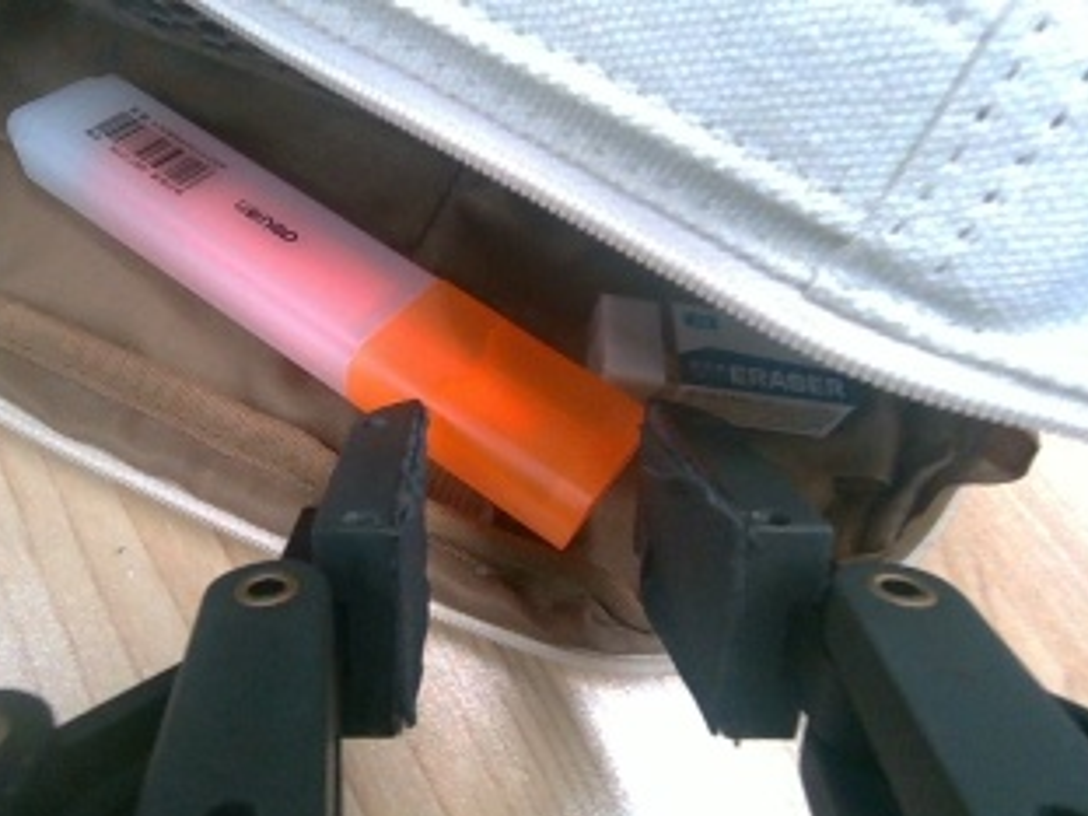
How far should the jaws open to grab the highlighter @ [372, 323]?
Answer: A gripper closing on the highlighter @ [372, 323] needs an opening of about 2.3 cm.
Ranking the pencil case @ [893, 176] and the highlighter @ [372, 323] by distance from the camera, which comes out farther?
Answer: Measured from the camera, the farther of the pencil case @ [893, 176] and the highlighter @ [372, 323] is the highlighter.
